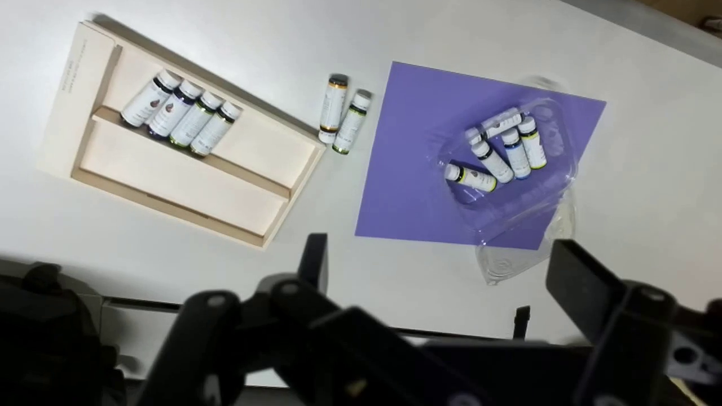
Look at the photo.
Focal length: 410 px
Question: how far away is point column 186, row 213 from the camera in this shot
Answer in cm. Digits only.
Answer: 55.0

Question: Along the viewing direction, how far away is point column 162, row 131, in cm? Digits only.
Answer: 48.2

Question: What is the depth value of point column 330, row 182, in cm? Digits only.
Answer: 58.2

